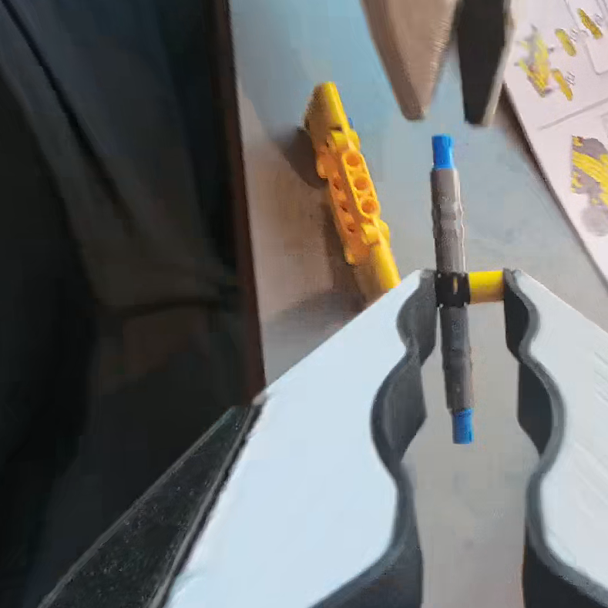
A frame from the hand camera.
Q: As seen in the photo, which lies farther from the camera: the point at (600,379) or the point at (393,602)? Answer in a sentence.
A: As for the point at (600,379) and the point at (393,602), the farther away is the point at (600,379).
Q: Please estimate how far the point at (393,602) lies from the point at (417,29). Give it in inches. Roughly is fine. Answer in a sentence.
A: The point at (393,602) and the point at (417,29) sit about 5 inches from each other.
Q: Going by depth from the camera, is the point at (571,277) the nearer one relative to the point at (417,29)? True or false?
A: false
